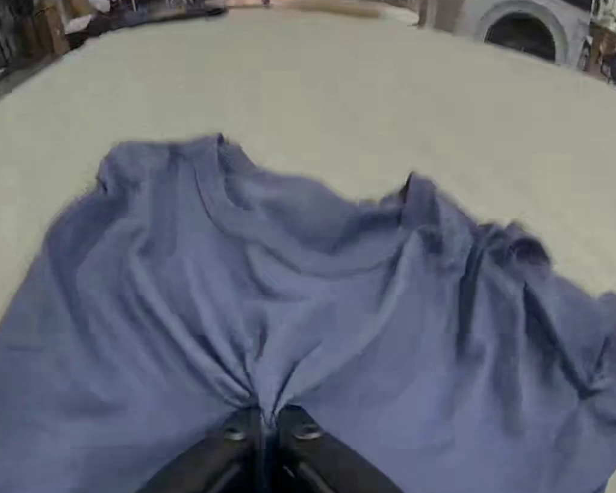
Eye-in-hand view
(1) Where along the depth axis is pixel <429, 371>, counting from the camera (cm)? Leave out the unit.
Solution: 15.2
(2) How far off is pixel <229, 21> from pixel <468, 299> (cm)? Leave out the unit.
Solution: 76.0
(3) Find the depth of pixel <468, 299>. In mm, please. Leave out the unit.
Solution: 173
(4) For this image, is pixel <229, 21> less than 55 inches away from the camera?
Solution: yes
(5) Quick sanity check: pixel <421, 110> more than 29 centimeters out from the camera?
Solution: yes
